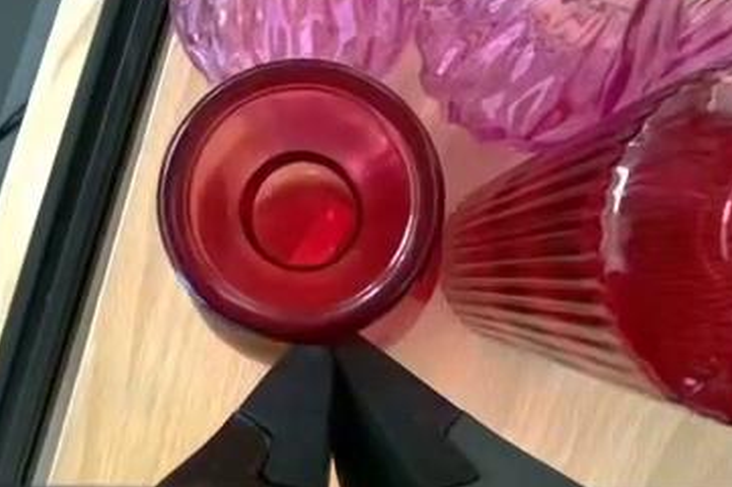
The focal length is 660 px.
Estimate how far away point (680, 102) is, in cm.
8.2
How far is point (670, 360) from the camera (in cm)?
8.2
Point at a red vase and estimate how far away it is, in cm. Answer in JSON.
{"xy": [301, 181], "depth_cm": 10.3}
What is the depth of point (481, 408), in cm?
19.4
